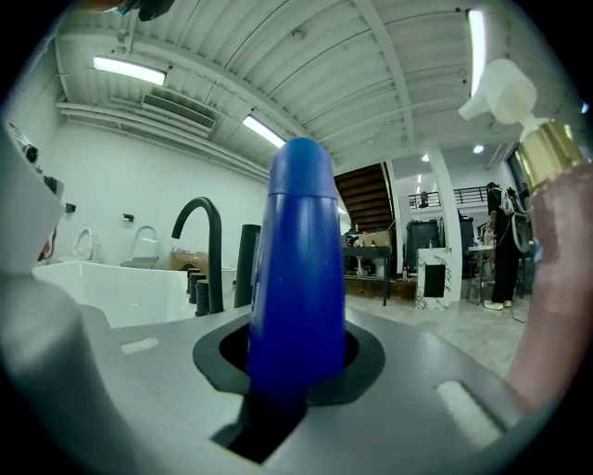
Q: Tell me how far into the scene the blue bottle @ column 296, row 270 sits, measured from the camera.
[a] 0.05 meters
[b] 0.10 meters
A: a
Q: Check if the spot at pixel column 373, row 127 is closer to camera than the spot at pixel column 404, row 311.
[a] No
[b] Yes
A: a
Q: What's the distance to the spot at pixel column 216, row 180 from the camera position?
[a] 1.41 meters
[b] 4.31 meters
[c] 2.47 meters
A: c
